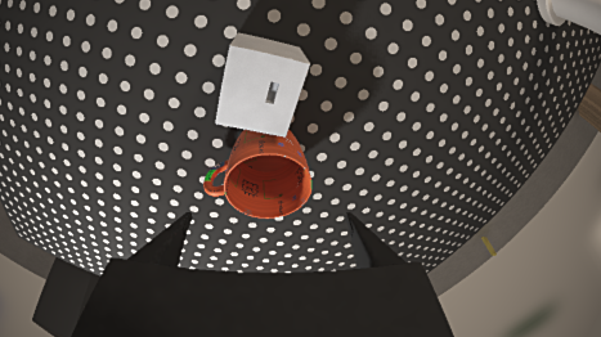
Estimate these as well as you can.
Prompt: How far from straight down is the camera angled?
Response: Approx. 40 degrees

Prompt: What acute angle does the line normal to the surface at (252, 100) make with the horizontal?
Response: Approx. 90 degrees

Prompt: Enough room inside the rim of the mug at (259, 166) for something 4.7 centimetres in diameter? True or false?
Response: True

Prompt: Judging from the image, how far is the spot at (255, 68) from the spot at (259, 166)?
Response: Approx. 15.1 centimetres

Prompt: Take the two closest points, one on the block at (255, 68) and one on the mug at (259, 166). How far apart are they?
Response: Approx. 1.3 centimetres

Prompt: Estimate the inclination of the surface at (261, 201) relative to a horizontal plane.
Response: Approx. 87 degrees

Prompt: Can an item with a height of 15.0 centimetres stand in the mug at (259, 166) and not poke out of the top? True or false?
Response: False

